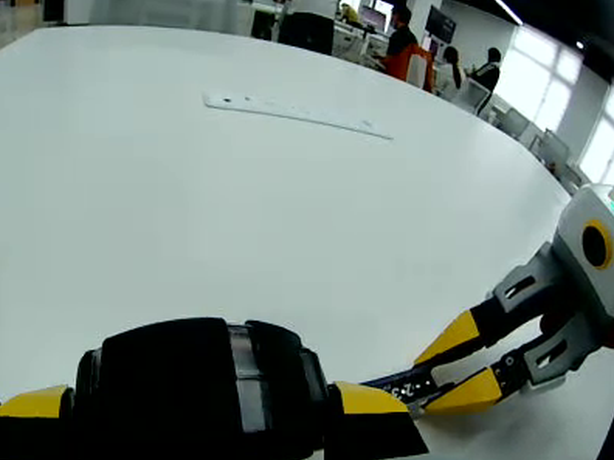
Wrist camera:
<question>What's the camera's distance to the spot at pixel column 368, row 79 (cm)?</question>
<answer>85.2 cm</answer>
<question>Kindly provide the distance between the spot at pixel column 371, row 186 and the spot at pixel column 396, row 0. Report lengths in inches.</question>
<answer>202.0 in</answer>
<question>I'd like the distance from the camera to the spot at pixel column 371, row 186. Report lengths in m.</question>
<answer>0.361 m</answer>
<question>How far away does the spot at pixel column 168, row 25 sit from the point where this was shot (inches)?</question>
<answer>32.9 in</answer>
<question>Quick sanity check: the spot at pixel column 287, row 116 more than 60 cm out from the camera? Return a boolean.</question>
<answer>false</answer>
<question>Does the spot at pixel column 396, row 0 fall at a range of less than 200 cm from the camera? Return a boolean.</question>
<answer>false</answer>
